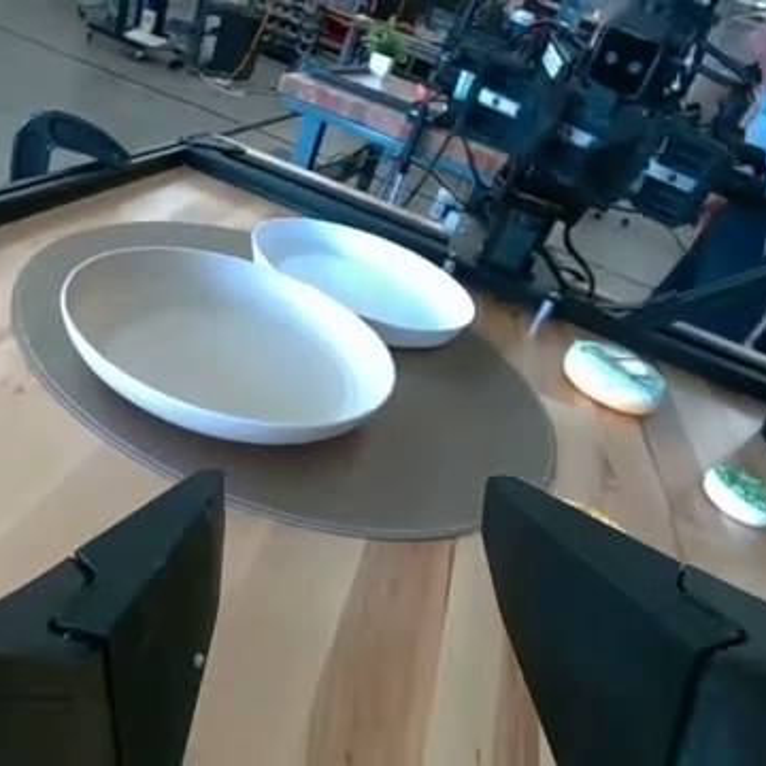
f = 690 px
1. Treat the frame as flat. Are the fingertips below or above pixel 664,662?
above
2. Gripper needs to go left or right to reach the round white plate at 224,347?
left
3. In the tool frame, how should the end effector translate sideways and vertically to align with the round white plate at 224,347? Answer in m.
0.063 left, 0.068 down
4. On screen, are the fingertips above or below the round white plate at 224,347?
below
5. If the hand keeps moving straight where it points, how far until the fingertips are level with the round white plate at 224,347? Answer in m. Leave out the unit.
0.319
